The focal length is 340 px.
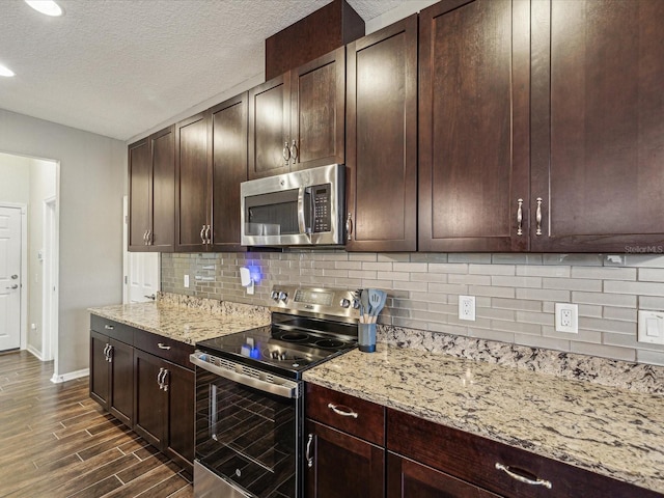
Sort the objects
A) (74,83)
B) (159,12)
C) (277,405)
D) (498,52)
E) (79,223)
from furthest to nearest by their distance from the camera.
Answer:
1. (79,223)
2. (74,83)
3. (159,12)
4. (277,405)
5. (498,52)

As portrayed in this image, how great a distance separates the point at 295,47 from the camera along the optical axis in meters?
2.06

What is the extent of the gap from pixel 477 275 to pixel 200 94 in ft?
9.24

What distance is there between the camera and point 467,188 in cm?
136

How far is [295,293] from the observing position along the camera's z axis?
2242 millimetres

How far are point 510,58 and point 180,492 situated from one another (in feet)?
9.31

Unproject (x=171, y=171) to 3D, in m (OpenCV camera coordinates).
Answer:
(-1.34, -0.65, 2.84)

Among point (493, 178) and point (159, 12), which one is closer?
point (493, 178)

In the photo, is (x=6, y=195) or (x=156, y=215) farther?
(x=6, y=195)

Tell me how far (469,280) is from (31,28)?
3007 millimetres

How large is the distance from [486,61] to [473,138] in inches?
11.6

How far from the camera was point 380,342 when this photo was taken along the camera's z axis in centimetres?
194

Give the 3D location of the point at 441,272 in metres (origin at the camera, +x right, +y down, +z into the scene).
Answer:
(0.58, 0.12, 1.78)

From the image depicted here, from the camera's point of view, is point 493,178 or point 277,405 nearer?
point 493,178

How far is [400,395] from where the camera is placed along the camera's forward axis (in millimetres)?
1240

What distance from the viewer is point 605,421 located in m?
1.05

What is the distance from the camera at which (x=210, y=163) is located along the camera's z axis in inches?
98.1

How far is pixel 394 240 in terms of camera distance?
157 centimetres

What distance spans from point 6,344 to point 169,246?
4.03 meters

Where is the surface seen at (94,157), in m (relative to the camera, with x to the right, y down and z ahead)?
(-2.88, -1.12, 4.12)

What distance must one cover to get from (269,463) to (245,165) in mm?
1701

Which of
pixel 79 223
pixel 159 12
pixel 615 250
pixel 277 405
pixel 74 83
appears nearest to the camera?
pixel 615 250

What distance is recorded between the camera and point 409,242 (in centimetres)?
153
